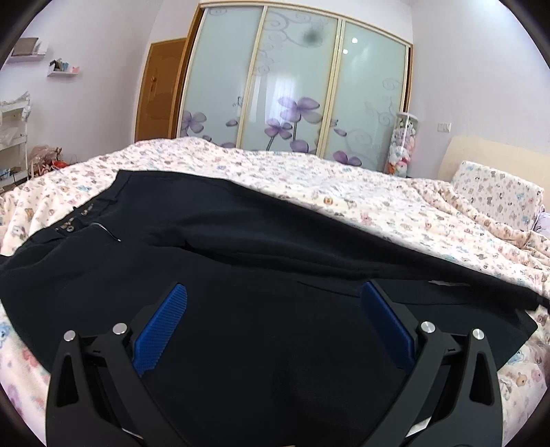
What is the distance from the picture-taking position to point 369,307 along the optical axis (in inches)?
3.84

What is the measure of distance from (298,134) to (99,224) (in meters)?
2.087

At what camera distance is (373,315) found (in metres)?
0.092

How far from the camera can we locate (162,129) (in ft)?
7.703

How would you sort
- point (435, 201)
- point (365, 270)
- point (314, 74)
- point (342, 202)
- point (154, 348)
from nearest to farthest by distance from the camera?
point (154, 348) < point (365, 270) < point (342, 202) < point (435, 201) < point (314, 74)

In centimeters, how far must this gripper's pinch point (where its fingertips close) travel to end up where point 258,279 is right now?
8.6

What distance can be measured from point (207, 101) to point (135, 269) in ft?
7.477

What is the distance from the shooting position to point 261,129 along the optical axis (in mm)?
2020

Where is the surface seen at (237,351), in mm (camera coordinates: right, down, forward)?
(-27, 93, 134)

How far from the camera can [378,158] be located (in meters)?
2.062

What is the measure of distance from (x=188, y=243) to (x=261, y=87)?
2149mm

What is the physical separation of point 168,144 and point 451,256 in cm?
108.9

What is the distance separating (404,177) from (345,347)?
2163 mm

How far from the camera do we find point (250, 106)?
1.920 meters

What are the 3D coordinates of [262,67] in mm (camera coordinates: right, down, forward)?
(-128, -1619, 1735)

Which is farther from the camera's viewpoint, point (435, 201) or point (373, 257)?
point (435, 201)

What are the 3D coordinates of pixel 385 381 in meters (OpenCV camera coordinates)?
(0.090, 0.127, 0.118)

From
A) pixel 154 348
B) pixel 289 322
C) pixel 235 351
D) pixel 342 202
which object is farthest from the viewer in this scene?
pixel 342 202

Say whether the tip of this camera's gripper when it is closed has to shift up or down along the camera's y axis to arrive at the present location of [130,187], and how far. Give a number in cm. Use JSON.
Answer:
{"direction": "up", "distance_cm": 11.1}

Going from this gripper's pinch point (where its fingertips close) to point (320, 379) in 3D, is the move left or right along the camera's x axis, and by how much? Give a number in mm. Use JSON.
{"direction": "right", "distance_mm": 33}

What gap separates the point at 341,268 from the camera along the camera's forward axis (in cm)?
25.0

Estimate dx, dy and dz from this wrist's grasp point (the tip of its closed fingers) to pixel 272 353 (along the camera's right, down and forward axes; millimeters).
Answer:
(-2, 62, 8)

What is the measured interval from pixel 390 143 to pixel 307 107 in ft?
3.287

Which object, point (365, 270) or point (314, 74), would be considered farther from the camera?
point (314, 74)

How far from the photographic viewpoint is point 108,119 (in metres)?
1.849

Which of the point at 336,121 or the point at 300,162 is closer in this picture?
the point at 300,162

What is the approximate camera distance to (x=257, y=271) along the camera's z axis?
22.4 cm
